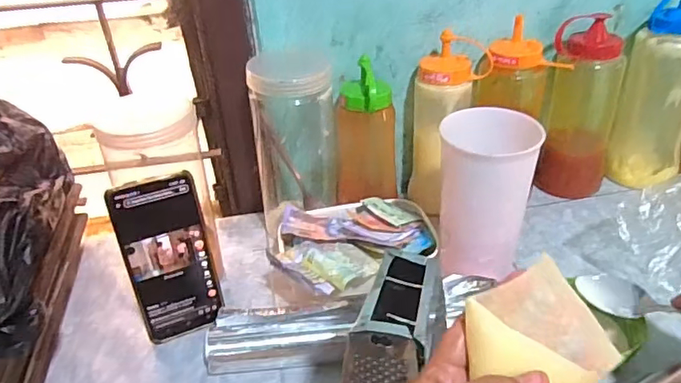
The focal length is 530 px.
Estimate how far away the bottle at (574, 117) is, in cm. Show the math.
Opposite edges: (595, 12), (570, 199)
True size across the line of sight ≈ 24.0 cm
Size in the image = sqrt((595 - 570)^2 + (199 - 12)^2) = 189 px
Depth = focal length * true size / size in the image = 530 * 24.0 / 189 = 67.3 cm
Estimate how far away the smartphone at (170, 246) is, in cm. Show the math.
Opposite edges: (145, 179), (192, 330)
True size across the line of sight ≈ 15.1 cm
Size in the image = sqrt((192 - 145)^2 + (330 - 179)^2) = 158 px
Depth = focal length * true size / size in the image = 530 * 15.1 / 158 = 50.7 cm
